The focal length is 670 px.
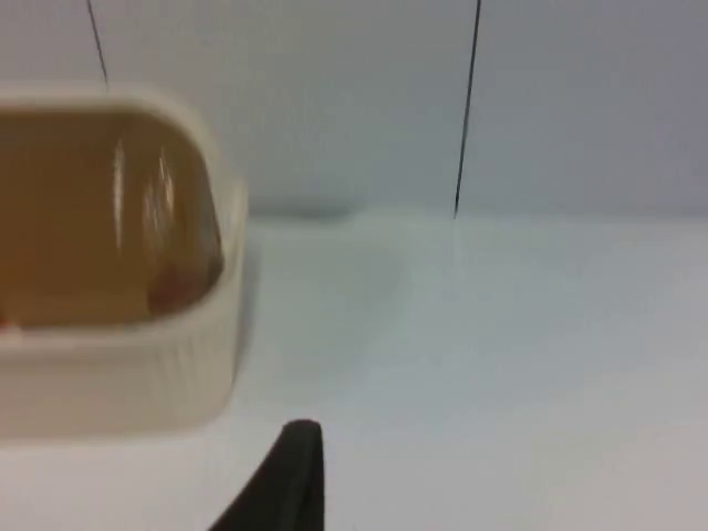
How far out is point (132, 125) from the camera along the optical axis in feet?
1.639

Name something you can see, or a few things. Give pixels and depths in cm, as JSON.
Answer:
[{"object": "lid", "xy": [100, 210], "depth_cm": 52.2}, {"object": "box", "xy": [123, 366], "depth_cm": 48.0}]

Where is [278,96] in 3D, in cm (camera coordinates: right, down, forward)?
(-8.3, -20.9, 75.2)

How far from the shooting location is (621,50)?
2.301 ft

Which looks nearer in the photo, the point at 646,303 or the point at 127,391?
the point at 127,391

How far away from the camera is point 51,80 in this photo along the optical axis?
0.755 metres

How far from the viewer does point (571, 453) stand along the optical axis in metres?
0.542

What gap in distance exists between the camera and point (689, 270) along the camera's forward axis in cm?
75.1

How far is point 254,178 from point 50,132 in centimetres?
33.8

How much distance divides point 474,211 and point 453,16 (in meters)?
0.239

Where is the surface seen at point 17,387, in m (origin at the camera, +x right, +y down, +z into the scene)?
(-0.240, 0.074, 0.488)

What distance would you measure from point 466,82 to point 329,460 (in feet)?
1.417

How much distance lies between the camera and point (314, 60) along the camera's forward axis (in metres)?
0.724

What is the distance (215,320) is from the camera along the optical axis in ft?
1.608

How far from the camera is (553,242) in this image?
0.795 meters

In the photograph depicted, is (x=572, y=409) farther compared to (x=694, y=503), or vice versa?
(x=572, y=409)

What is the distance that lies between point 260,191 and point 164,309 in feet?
1.141

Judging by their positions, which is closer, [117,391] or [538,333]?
[117,391]
